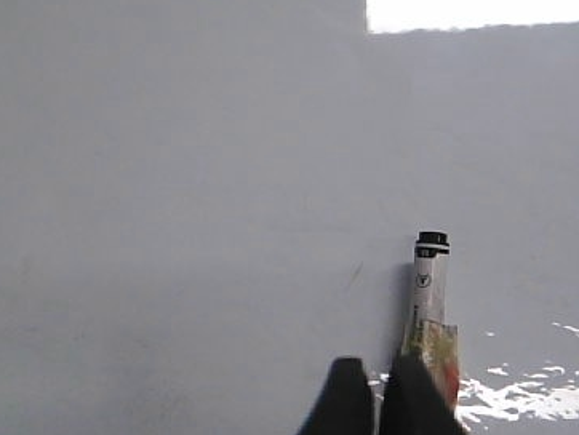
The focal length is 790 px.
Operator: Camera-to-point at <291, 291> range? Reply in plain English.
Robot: I'd estimate 14.7in.
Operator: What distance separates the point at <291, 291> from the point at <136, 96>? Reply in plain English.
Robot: It comes to 4.8in.
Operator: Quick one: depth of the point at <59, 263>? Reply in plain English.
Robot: 15.0in, roughly.
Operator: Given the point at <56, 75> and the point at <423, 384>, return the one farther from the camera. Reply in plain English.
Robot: The point at <56, 75> is deeper.
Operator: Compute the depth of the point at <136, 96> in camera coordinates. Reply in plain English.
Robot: 15.5in, roughly.
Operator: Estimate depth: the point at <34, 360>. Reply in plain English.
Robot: Looks like 14.7in.
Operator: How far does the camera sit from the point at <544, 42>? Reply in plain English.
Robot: Looks like 15.3in.
